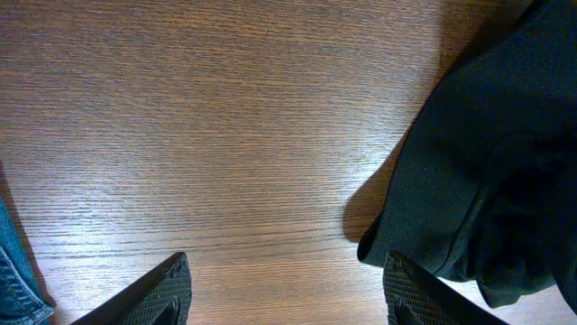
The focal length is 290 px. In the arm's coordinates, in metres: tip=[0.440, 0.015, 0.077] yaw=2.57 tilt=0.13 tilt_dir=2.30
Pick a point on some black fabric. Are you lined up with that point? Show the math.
Black fabric: at (475, 217)
Where the gripper would land: (269, 152)
Offset right in the picture ≈ 0.147 m
Offset up in the picture ≈ -0.058 m
Picture right, in the arm's axes = (cos(yaw), sin(yaw)) = (cos(2.57), sin(2.57)) = (-0.841, 0.541)
Picture up, in the arm's axes = (-sin(yaw), cos(yaw)) = (-0.541, -0.841)
Move = offset right · picture right + offset up · picture up = 0.147 · (-0.841, 0.541) + (-0.058) · (-0.541, -0.841) = (-0.092, 0.128) m
Target = tip + move = (0.440, 0.015) + (-0.092, 0.128) = (0.348, 0.143) m
Distance to move = √((-0.092)² + 0.128²) = 0.158 m
Lined up (within 0.02 m)? 0.158 ≥ 0.02, so no
